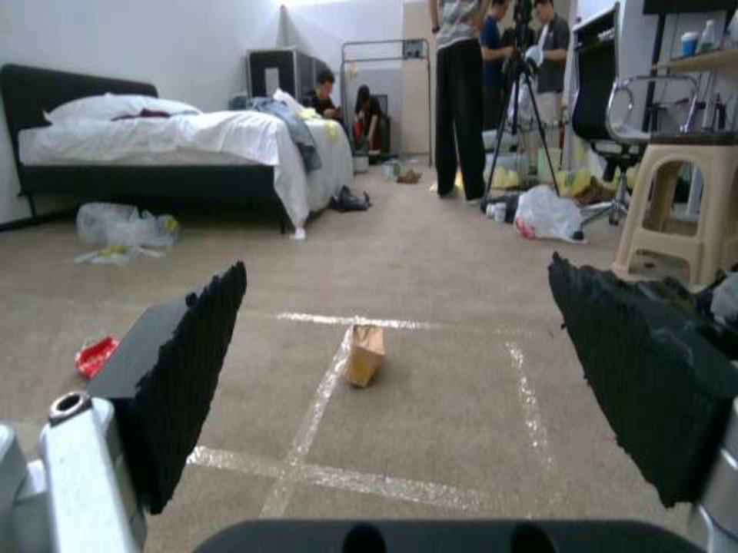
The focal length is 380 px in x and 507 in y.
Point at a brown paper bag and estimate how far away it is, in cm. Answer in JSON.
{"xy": [365, 359], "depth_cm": 97.9}
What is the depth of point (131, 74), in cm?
345.1
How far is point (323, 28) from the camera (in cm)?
603.9
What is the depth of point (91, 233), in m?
2.117
